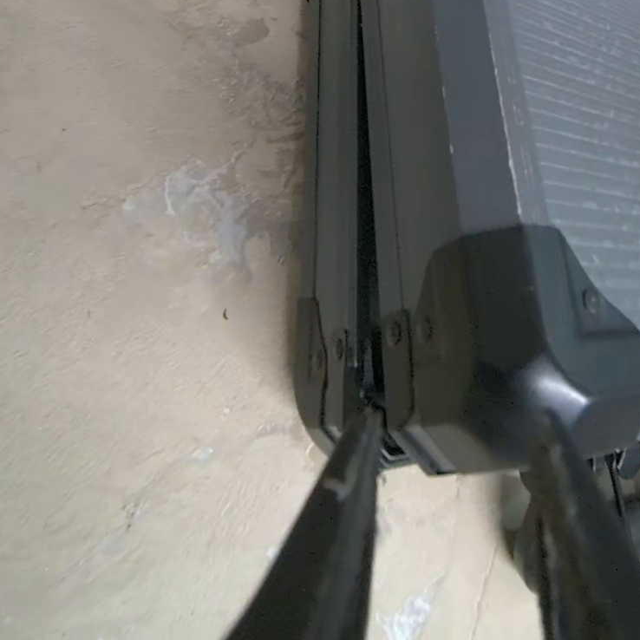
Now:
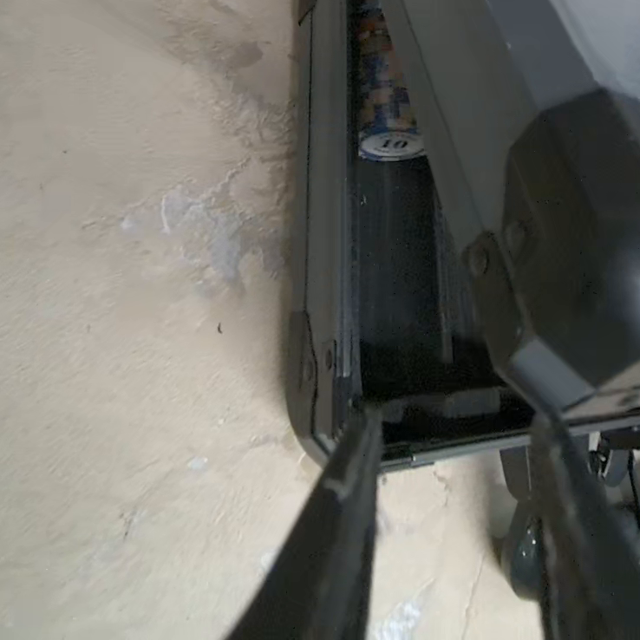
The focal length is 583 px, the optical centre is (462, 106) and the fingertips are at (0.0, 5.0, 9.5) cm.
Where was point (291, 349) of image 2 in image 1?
[299, 336]
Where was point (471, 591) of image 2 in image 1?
[482, 584]
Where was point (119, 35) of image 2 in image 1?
[119, 8]
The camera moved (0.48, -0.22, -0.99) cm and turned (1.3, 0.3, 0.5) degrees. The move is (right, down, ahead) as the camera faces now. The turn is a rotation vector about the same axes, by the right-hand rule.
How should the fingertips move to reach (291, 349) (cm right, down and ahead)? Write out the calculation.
Match in image 1: (299, 336)
Lens distortion: small
Without the rotation = (299, 336) rotated by (-1.3, -0.3, -0.5) degrees = (296, 353)
Disparity in x = 296 − 291 = 5 px, too small to triangulate
Depth by eye ≈ 21.5 cm
Right of the camera ≈ -6.3 cm
Down from the camera ≈ 8.4 cm
Offset = (right, down, depth) − fingertips = (-6.3, 8.4, 21.5) − (0.0, 5.0, 9.5) = (-6.3, 3.4, 12.0) cm
Between the fingers? no
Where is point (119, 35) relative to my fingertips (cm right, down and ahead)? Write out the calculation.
Match in image 1: (119, 8)
Lens distortion: small, but non-square pixels can throw off triangulation
Depth by eye ≈ 22.7 cm
Right of the camera ≈ -13.3 cm
Down from the camera ≈ -2.6 cm
Offset = (right, down, depth) − fingertips = (-13.3, -2.6, 22.7) − (0.0, 5.0, 9.5) = (-13.3, -7.6, 13.2) cm
Between the fingers? no
